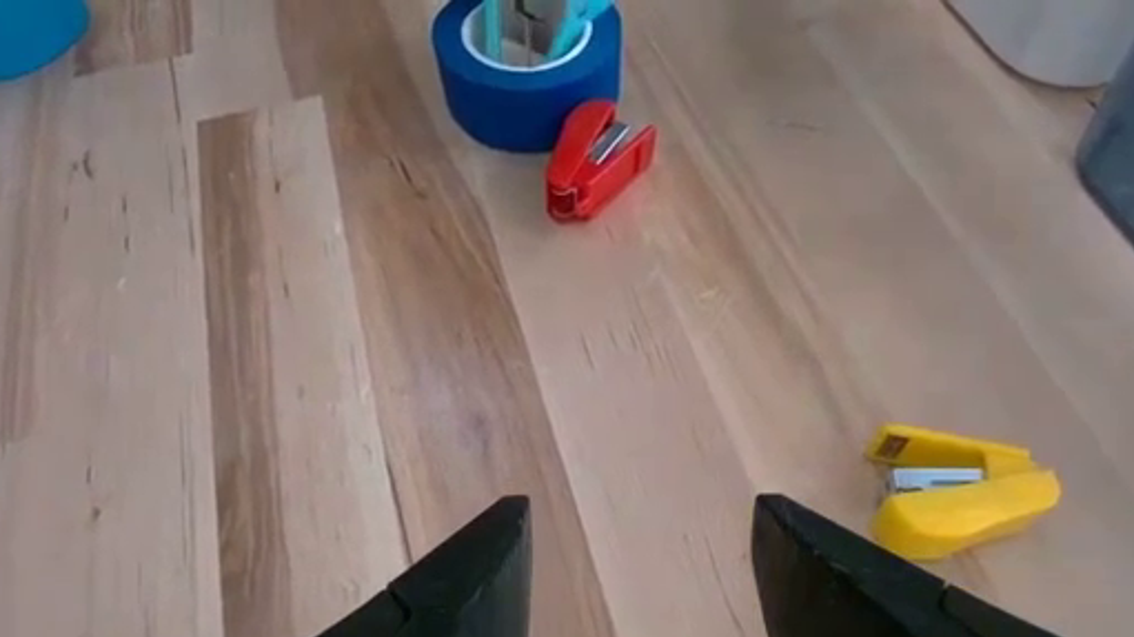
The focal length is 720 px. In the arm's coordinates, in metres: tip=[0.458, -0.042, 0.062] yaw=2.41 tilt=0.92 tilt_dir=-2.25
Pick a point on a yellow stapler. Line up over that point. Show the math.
Yellow stapler: at (959, 489)
Spot straight below the gripper: (653, 630)
Error right in the picture ≈ 0.069 m
Error up in the picture ≈ 0.026 m
Picture right, in the arm's axes = (cos(yaw), sin(yaw)) = (cos(2.41), sin(2.41)) = (-0.744, 0.668)
Picture up, in the arm's axes = (-sin(yaw), cos(yaw)) = (-0.668, -0.744)
Move = error right × picture right + error up × picture up = 0.069 × (-0.744, 0.668) + 0.026 × (-0.668, -0.744) = (-0.069, 0.027) m
Goal = tip + move = (0.458, -0.042) + (-0.069, 0.027) = (0.389, -0.015) m
Length of the move = √((-0.069)² + 0.027²) = 0.074 m
Lined up before moving (within 0.02 m)? 0.074 ≥ 0.02, so no
